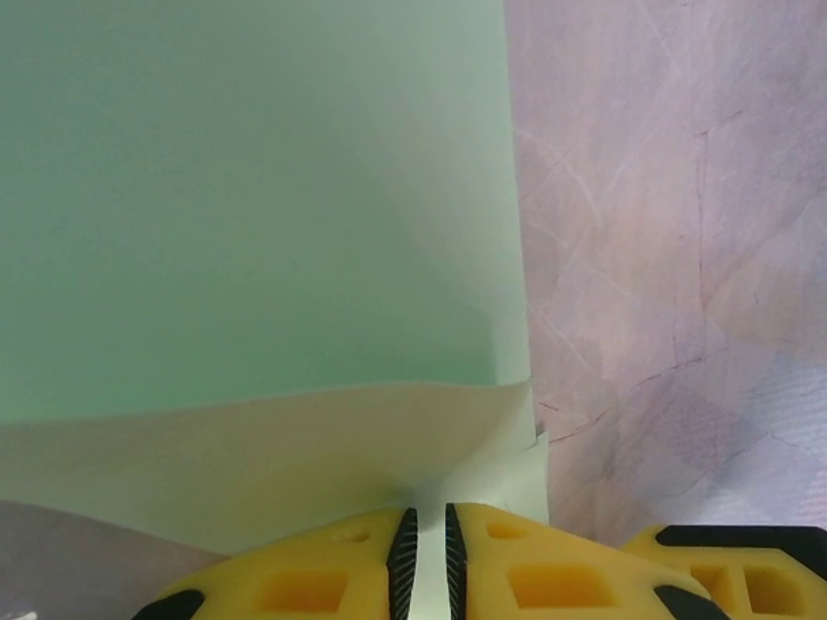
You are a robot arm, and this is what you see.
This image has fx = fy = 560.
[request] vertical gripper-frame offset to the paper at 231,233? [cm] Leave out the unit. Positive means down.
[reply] -5.5
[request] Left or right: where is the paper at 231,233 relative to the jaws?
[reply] left
